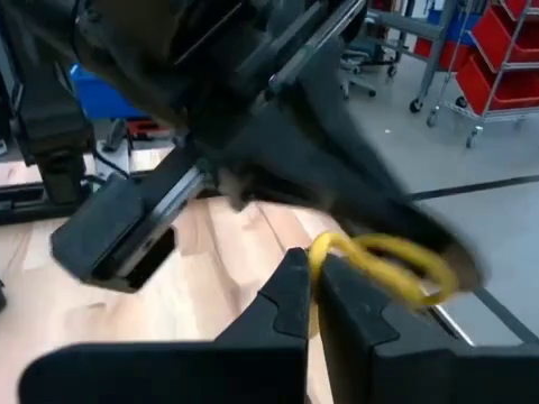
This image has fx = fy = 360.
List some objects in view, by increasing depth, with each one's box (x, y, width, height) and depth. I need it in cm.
1. blue plastic bin: [427, 9, 55, 38], 304.8 cm
2. red plastic bin: [413, 38, 61, 33], 321.7 cm

